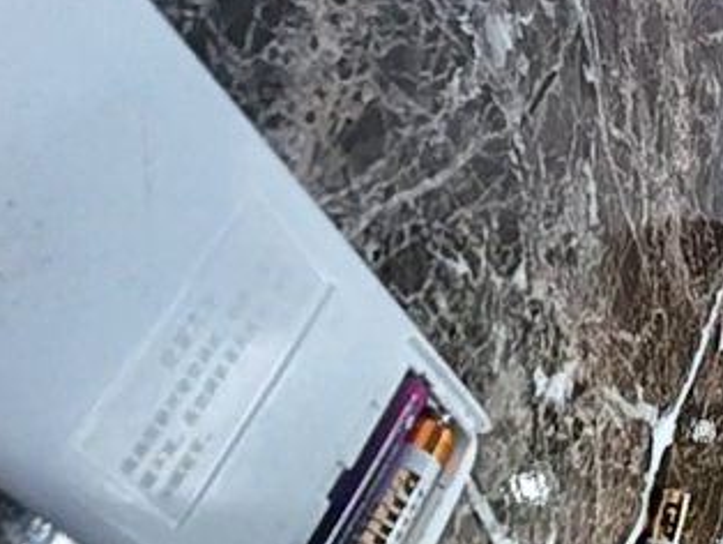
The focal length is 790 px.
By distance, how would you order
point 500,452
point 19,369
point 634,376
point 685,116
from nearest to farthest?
point 19,369
point 500,452
point 634,376
point 685,116

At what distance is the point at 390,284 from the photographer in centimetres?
13.9

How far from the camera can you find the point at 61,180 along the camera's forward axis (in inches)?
3.05

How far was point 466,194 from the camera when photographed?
15.4 cm

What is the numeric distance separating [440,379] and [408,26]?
6.5cm

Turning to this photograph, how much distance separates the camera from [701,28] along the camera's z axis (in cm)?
25.1

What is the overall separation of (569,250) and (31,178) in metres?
0.136

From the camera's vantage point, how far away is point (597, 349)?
0.193 metres

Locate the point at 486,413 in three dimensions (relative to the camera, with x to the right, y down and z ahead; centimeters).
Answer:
(2.6, 2.9, 16.0)

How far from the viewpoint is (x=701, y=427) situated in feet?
0.814

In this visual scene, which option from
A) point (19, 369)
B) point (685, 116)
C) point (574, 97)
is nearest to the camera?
point (19, 369)

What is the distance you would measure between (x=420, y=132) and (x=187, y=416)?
0.250ft

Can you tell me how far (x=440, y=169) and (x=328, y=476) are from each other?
0.216ft

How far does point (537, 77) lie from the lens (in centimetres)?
17.4

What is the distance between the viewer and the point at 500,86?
0.163 meters

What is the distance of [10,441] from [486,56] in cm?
12.3

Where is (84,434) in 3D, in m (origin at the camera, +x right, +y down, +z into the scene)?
(-0.030, 0.018, 0.080)

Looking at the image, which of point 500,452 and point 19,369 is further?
point 500,452

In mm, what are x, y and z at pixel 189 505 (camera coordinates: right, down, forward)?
(-20, 28, 91)

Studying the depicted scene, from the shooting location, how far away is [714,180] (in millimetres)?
255

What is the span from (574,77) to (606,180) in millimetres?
29

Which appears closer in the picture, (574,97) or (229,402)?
(229,402)

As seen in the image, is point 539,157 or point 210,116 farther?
point 539,157
